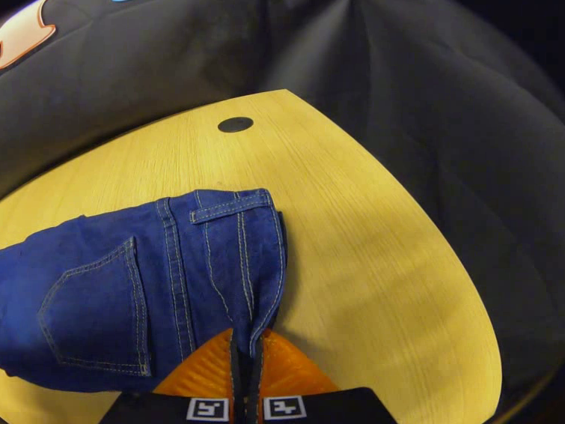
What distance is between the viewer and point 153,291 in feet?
0.49

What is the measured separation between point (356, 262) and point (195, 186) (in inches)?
7.53

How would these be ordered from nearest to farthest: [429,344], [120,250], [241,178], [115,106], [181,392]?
1. [181,392]
2. [429,344]
3. [120,250]
4. [241,178]
5. [115,106]

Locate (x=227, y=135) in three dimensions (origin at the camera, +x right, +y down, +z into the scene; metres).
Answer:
(-0.079, -0.132, 0.336)

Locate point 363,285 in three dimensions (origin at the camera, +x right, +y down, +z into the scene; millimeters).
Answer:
(62, 60, 164)

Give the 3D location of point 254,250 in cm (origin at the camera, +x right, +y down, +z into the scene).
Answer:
(-2.0, 3.1, 16.9)

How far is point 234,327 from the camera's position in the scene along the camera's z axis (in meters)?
0.13

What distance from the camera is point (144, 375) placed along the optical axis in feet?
0.34

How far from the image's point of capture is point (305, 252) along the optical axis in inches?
7.31

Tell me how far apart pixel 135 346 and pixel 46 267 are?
0.526 feet

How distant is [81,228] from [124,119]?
0.31 meters

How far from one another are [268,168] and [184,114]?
275 millimetres

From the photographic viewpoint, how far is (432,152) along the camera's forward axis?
0.51 metres

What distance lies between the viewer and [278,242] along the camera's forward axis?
0.563ft

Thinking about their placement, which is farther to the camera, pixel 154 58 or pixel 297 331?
pixel 154 58

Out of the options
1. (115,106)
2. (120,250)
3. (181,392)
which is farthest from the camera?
(115,106)

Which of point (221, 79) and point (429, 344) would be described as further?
point (221, 79)

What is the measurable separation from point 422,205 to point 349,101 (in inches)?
15.12

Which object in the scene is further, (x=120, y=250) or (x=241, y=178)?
(x=241, y=178)

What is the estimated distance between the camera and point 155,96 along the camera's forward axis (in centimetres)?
37.0

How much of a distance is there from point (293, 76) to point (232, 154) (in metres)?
0.33

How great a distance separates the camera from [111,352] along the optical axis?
110mm

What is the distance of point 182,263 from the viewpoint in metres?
0.17
